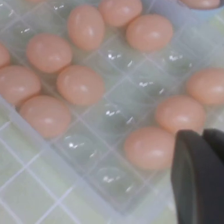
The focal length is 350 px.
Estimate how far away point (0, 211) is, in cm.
33.9
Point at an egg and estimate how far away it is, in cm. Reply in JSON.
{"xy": [148, 147], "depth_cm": 33.9}
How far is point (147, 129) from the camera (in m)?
0.352
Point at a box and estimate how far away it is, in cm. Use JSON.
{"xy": [87, 145], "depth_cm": 36.8}
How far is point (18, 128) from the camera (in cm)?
37.1
